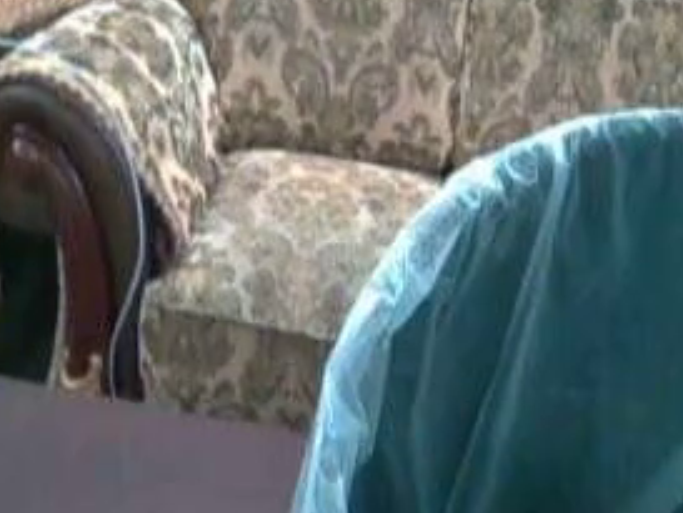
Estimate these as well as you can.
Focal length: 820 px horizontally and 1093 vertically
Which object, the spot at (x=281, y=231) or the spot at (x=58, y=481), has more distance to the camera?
spot at (x=281, y=231)
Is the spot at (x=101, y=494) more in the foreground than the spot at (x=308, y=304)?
yes
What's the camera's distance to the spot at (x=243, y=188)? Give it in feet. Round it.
5
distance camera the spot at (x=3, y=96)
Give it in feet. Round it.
4
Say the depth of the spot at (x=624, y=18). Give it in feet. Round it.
6
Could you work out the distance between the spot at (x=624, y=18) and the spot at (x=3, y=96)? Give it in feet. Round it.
4
